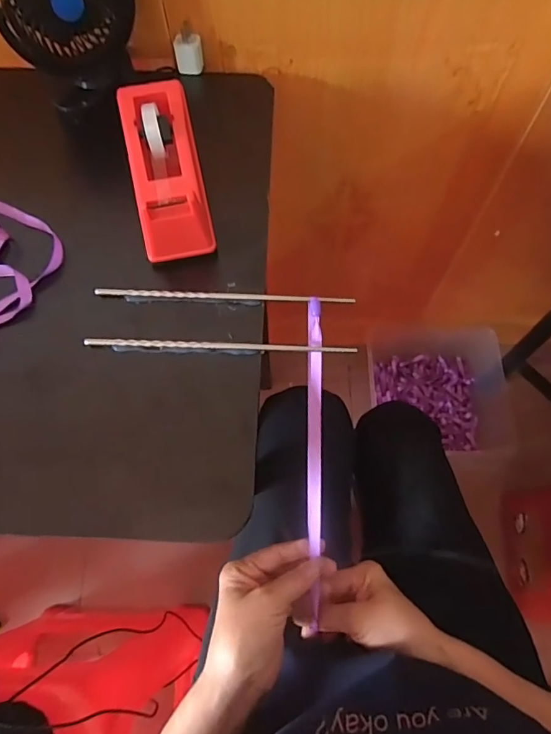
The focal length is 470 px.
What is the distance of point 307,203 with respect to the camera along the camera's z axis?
0.742 meters

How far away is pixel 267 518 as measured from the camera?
50.5cm

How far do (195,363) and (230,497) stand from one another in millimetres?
113

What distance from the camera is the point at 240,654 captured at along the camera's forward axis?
336mm

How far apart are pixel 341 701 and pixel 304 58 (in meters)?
0.639

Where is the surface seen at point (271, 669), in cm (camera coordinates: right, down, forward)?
(-0.3, 22.9, 34.9)

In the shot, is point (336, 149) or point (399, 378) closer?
point (336, 149)

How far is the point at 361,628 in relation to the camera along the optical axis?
38.7 centimetres

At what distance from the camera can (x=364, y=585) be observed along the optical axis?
415 millimetres

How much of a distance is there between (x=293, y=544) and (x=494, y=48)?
1.925 feet

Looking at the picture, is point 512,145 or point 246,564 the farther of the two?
point 512,145

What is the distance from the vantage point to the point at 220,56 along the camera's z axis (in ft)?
1.795

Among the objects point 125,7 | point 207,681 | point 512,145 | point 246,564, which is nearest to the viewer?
point 207,681

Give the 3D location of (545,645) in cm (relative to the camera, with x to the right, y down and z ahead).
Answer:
(53.3, 55.2, 90.6)

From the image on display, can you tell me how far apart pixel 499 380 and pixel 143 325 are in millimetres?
940

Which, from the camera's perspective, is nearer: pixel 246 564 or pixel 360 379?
pixel 246 564

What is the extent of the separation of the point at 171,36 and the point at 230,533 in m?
0.527

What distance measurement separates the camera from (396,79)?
580mm

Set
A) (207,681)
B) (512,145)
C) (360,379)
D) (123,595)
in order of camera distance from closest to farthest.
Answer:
(207,681)
(512,145)
(123,595)
(360,379)

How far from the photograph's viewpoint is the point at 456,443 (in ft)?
3.649

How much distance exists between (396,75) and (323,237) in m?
0.280

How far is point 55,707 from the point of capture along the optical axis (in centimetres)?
53.3

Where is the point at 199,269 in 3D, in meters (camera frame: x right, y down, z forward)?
(-0.071, -0.091, 0.439)
